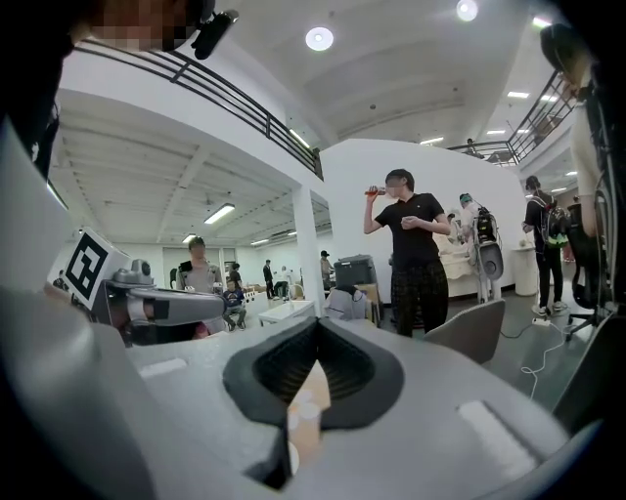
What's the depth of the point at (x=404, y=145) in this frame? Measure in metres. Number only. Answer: 2.351
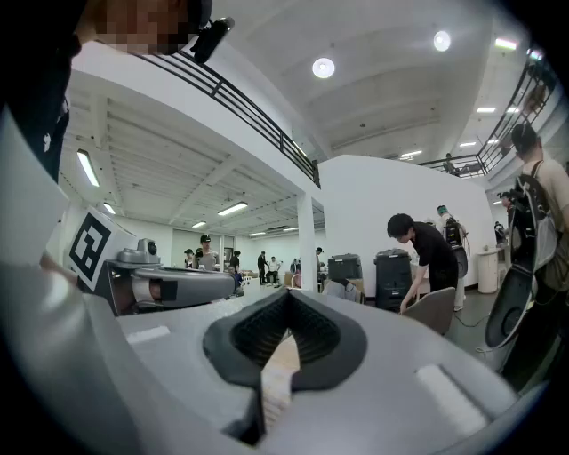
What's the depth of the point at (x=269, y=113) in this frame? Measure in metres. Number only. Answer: 2.719
